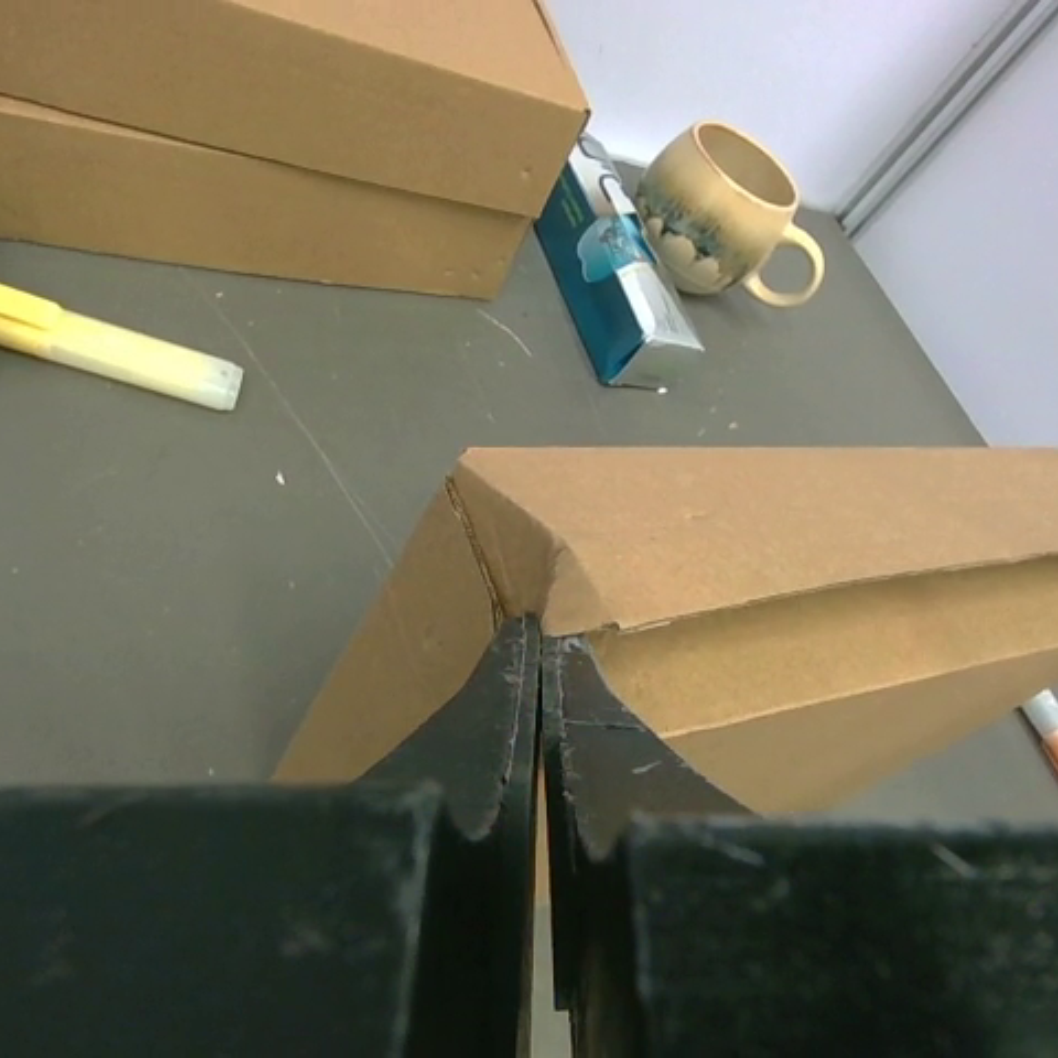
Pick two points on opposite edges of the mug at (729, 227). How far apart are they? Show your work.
True size ≈ 12.5 cm
Opposite edges: (684, 136), (767, 303)
Size in the image = √((767 − 684)² + (303 − 136)²) = 186 px
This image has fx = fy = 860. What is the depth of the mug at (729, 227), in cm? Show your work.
Depth = focal length × true size ÷ size in the image = 860 × 12.5 ÷ 186 = 57.8 cm
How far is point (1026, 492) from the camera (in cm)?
23.9
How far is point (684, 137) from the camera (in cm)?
55.0
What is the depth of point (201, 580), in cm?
32.6
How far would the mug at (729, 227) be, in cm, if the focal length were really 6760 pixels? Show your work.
Depth = focal length × true size ÷ size in the image = 6760 × 12.5 ÷ 186 = 454.3 cm
